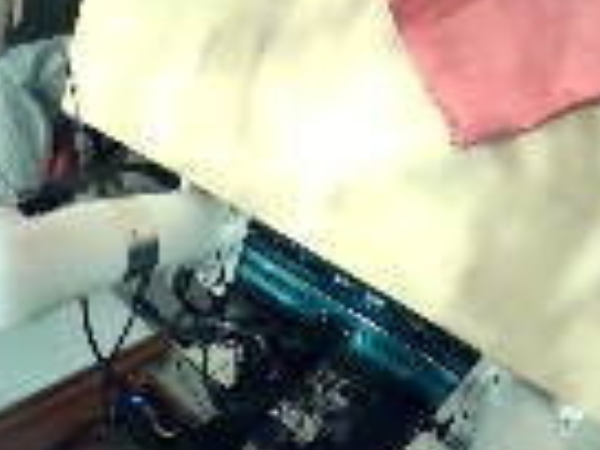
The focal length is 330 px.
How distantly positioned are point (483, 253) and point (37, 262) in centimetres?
38.5

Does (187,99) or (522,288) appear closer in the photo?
(522,288)

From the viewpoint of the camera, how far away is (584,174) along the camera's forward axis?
0.21 meters

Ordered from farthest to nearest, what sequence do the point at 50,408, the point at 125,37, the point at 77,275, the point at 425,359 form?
the point at 50,408 → the point at 125,37 → the point at 425,359 → the point at 77,275

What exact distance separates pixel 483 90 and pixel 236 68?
255mm

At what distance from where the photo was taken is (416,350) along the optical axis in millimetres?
353

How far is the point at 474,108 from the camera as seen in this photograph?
0.798 ft

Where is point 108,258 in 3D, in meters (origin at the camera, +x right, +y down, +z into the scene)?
(-0.194, 0.031, 0.304)

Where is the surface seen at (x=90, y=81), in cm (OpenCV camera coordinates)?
(-37.4, -26.7, 51.4)

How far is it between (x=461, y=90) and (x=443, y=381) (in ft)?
0.99

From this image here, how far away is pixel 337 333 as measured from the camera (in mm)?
402

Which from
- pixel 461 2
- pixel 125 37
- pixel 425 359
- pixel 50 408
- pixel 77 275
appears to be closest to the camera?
pixel 461 2

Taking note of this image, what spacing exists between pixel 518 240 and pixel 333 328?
0.799ft

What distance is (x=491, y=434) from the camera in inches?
9.00

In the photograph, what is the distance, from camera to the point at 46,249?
0.25 meters

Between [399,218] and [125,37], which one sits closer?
[399,218]

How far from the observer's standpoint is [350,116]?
0.30 m

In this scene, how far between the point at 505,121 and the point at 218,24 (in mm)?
322

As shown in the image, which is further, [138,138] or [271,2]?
[138,138]

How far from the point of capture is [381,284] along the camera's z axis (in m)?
0.31

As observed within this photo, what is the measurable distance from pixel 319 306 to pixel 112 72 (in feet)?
1.61

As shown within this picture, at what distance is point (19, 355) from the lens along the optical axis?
1.23m

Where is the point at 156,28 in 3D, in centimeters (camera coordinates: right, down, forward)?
(-19.7, -27.9, 40.7)
